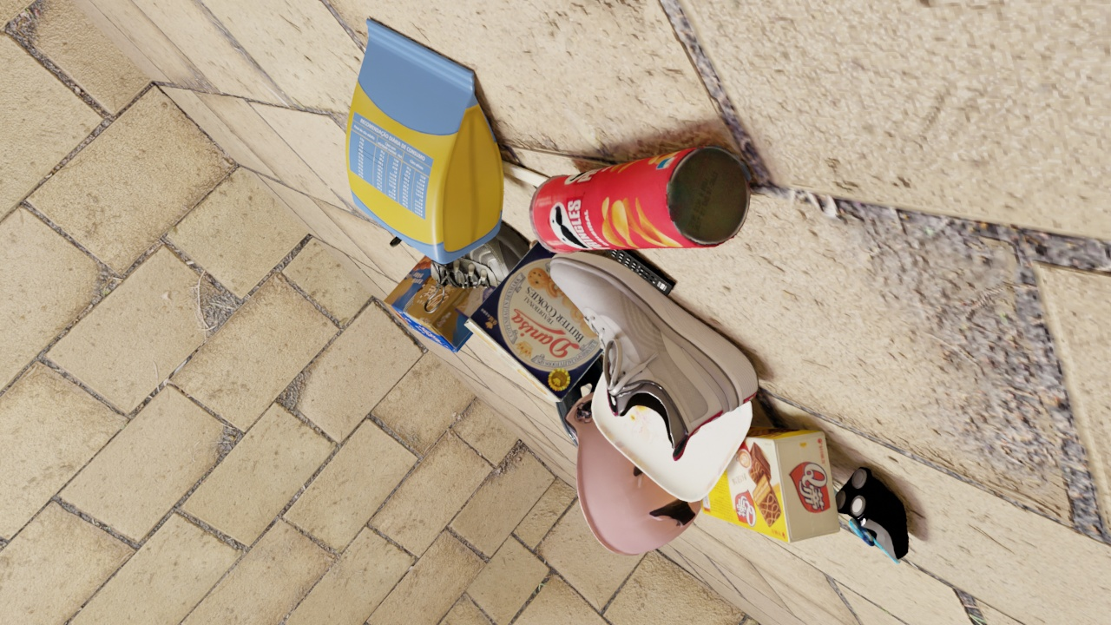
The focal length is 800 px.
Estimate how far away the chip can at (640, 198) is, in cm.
62.6
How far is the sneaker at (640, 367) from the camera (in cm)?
84.6
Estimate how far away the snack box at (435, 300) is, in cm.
121.9
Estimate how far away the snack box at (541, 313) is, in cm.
92.9
